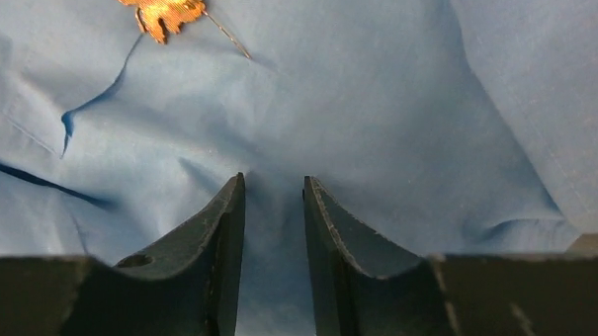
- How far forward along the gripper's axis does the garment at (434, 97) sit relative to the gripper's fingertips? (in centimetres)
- 1.0 cm ahead.
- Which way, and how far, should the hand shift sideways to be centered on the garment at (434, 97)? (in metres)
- It comes to 0.053 m right.
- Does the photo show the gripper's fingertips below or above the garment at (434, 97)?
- In the photo, the gripper's fingertips are below the garment at (434, 97).
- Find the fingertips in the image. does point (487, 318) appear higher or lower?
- In the image, point (487, 318) appears lower than the fingertips.
